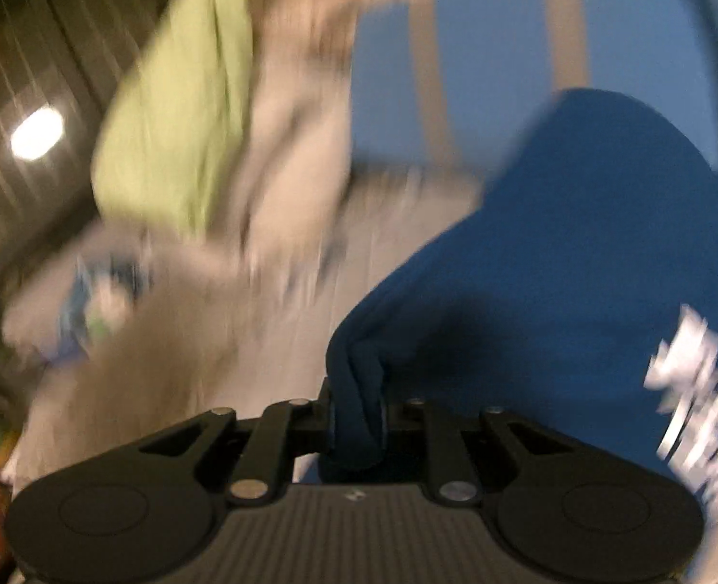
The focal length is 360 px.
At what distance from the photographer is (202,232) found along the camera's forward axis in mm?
436

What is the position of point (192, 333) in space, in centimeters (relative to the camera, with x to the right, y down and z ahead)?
(-27.6, 6.7, 54.8)

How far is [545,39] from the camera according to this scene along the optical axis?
29.9cm

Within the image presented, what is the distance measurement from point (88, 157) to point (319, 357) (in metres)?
1.356

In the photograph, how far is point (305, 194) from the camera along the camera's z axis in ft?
1.795

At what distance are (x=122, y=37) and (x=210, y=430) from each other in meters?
1.781

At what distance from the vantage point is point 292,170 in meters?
0.539

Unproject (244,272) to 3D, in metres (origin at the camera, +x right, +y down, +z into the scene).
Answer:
(-0.181, -0.031, 0.550)

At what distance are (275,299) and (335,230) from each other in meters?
0.138

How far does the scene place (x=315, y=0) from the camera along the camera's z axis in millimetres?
480

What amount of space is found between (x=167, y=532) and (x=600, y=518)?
7.1 cm

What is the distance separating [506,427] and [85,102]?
5.226 feet

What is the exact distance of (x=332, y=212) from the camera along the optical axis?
1.896ft

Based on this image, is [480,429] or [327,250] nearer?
[480,429]

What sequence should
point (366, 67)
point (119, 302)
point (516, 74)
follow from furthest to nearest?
point (119, 302)
point (366, 67)
point (516, 74)

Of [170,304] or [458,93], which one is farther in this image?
[170,304]

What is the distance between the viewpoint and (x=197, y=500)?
5.0 cm

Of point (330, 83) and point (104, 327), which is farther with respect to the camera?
point (104, 327)

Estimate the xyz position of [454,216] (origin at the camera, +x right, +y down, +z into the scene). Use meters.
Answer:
(0.134, -0.107, 0.483)

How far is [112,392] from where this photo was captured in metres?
0.536

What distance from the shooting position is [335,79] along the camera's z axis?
534 millimetres

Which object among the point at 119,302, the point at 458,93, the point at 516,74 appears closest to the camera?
the point at 516,74

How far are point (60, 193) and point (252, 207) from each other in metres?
1.114
